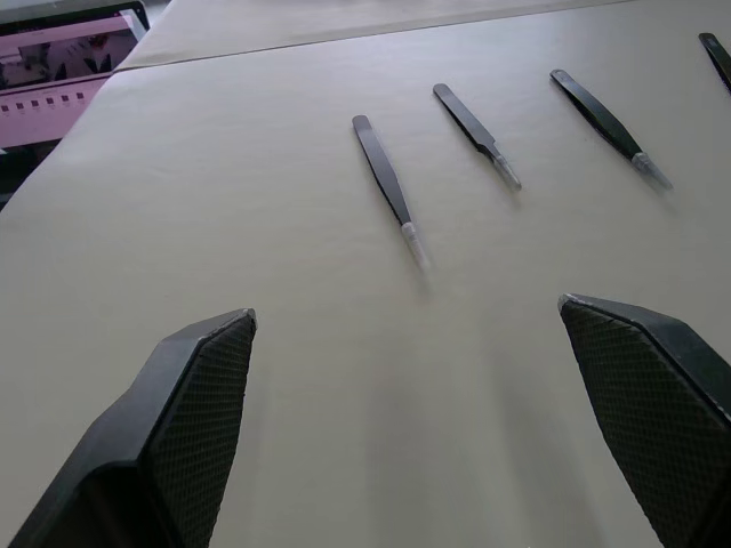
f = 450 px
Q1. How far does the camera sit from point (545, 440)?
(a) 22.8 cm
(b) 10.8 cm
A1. b

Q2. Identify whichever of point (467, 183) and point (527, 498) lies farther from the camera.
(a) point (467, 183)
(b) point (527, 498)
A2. a

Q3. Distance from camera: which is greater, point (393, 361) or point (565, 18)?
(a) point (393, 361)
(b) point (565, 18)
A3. b

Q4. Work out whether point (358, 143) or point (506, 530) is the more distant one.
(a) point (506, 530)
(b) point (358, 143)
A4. b

